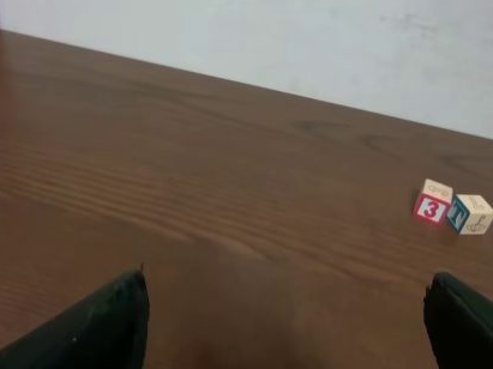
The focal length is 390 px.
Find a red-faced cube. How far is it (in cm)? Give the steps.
Location: (436, 195)
Opposite edges: (427, 219), (441, 183)
Span in pixels = √((441 - 427)² + (219 - 183)²) = 39 px
Physical span ≈ 4.0 cm
Depth = focal length · physical span / span in pixels = 390 · 4.0 / 39 = 40.0 cm
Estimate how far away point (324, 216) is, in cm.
38.1
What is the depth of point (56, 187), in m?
0.348
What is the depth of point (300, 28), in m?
0.566
